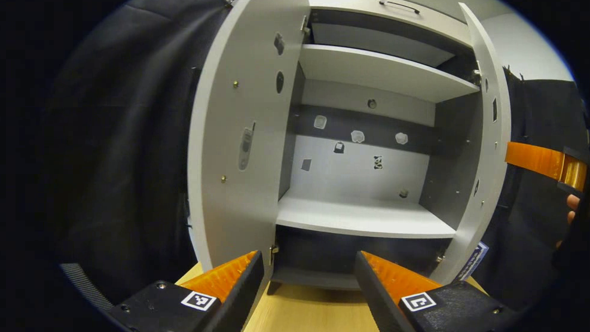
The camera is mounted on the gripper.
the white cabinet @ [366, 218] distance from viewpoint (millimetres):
429
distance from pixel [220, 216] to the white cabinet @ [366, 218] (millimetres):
374
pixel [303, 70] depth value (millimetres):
534
